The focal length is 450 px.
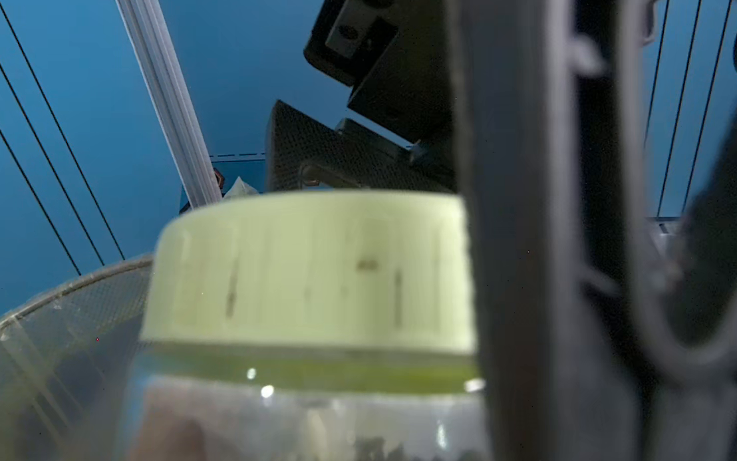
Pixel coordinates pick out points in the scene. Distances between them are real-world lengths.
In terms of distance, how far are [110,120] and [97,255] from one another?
18.6cm

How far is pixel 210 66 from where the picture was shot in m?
0.724

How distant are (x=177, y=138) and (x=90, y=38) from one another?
20.3 centimetres

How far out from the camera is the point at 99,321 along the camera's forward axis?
14.03 inches

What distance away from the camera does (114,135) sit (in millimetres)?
667

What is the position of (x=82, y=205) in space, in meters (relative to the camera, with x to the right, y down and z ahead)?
(-0.394, -0.035, 0.621)

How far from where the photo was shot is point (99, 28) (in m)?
0.629

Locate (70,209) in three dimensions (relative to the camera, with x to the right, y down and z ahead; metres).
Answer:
(-0.397, -0.029, 0.601)

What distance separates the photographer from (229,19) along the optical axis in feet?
2.203

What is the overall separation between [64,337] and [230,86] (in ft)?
1.629

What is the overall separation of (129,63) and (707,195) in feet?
2.605

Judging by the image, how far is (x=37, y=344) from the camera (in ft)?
1.102

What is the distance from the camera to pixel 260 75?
717mm

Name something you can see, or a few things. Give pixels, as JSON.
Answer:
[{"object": "green lid", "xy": [308, 276]}, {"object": "short jar", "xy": [302, 449]}]

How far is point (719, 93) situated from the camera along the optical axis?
1.947 ft
